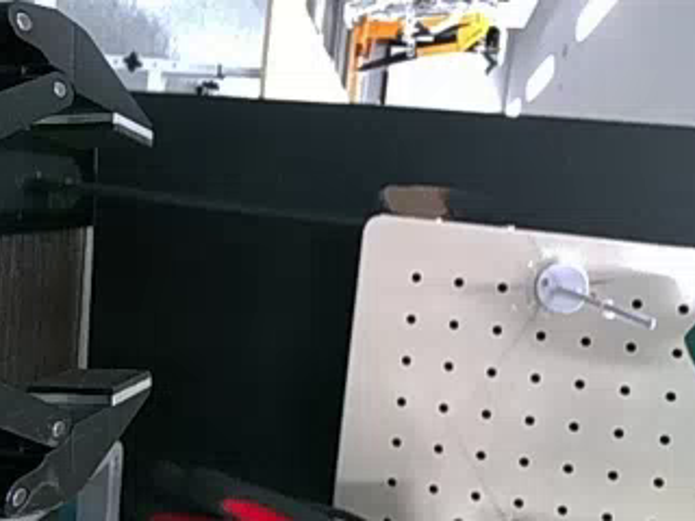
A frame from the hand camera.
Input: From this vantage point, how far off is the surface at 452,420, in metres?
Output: roughly 0.323 m
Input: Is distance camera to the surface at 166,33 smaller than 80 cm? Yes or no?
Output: no
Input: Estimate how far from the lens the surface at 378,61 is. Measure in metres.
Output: roughly 3.330 m
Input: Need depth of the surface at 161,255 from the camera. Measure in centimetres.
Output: roughly 39.3 cm
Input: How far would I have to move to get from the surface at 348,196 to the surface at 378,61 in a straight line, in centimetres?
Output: roughly 326.1 cm
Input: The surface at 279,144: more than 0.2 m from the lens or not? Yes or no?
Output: yes
